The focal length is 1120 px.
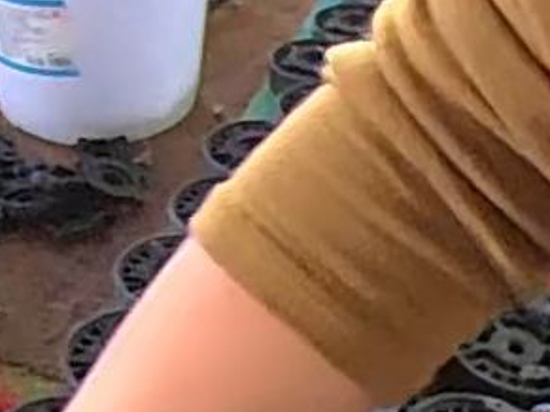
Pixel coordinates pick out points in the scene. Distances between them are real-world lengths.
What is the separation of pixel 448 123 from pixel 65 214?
42.1 centimetres

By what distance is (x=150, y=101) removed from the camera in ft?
2.436

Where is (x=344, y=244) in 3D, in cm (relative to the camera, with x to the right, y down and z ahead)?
(1.7, 0.9, 27.9)

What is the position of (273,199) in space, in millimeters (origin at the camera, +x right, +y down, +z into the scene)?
(-1, -2, 286)

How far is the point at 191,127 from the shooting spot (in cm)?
76.4

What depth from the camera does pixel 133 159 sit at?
71.1cm

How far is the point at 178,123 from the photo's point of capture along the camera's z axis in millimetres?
762

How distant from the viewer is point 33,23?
2.243 feet

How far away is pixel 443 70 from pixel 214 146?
42.9cm

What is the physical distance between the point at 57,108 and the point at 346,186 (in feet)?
1.571

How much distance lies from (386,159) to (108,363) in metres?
0.093

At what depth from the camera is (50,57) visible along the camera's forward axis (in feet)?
2.297

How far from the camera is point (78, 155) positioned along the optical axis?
27.90 inches

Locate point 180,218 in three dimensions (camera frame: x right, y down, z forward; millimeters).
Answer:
(-55, 7, 650)

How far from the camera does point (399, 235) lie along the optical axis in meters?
0.280

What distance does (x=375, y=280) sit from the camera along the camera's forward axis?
28.1 centimetres
